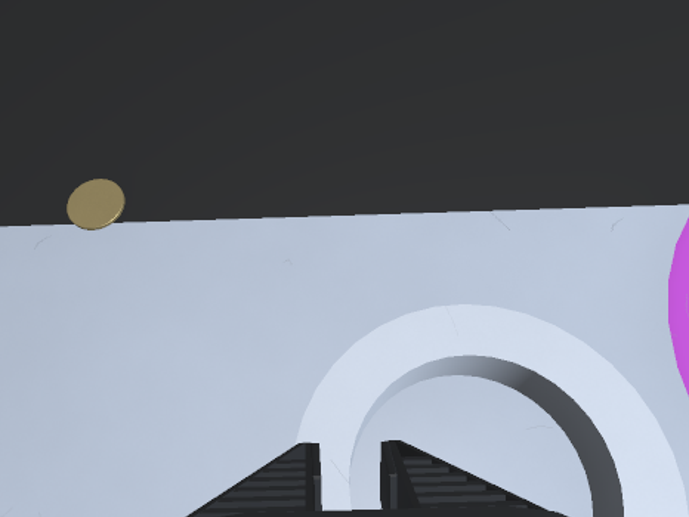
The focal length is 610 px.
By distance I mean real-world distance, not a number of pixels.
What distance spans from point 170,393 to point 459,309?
0.340ft

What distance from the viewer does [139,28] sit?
290mm

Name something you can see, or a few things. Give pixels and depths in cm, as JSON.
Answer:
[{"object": "coin", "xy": [95, 204], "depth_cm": 24.5}]

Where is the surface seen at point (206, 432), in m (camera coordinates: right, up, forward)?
(-0.047, -0.059, 0.208)

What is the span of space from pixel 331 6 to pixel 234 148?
0.301 feet

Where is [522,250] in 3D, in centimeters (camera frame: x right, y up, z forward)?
(6.7, 0.3, 23.7)

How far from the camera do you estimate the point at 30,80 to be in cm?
27.7

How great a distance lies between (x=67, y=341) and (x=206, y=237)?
0.213 feet

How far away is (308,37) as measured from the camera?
28.6 cm

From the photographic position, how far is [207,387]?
0.214 m

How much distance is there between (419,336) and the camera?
19.7cm

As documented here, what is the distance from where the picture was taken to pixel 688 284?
0.215 metres

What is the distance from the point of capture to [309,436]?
18.4 cm

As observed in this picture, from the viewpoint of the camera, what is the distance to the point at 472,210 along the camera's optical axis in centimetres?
24.5
